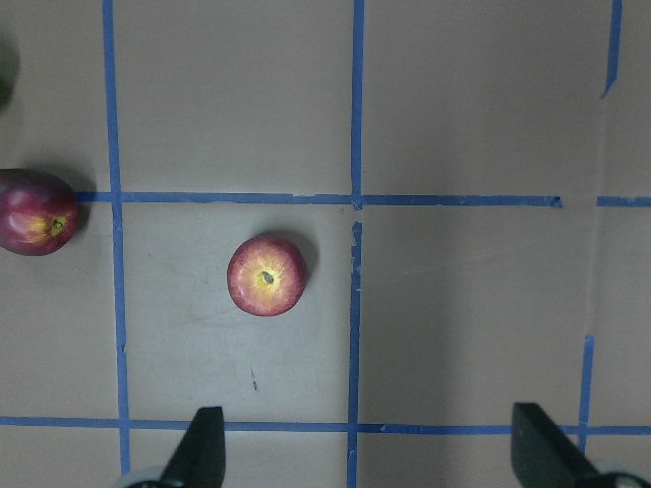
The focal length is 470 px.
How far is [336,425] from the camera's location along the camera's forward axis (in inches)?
19.57

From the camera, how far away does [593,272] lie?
47.5cm

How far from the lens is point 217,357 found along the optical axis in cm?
49.0

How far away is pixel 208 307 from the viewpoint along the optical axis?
484mm

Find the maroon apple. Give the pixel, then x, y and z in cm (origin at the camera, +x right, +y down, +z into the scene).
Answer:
(35,211), at (-26.2, -2.8, 41.6)

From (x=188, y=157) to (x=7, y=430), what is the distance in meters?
0.35

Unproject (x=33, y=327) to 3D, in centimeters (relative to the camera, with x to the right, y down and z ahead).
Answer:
(-30.9, 8.8, 48.8)

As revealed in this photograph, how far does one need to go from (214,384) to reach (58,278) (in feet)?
0.64

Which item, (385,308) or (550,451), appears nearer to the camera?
(550,451)

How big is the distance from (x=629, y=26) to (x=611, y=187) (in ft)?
0.50

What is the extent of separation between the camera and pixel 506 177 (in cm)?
46.4

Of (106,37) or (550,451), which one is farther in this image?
(106,37)

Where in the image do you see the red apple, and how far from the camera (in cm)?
[267,276], 42.1 cm

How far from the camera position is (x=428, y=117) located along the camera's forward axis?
45.8cm

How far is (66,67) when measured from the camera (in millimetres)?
456

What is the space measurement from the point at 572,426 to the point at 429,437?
15.0 cm

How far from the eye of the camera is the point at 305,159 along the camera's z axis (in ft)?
1.52

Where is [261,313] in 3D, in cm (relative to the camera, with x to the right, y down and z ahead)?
(-6.2, 6.5, 43.1)
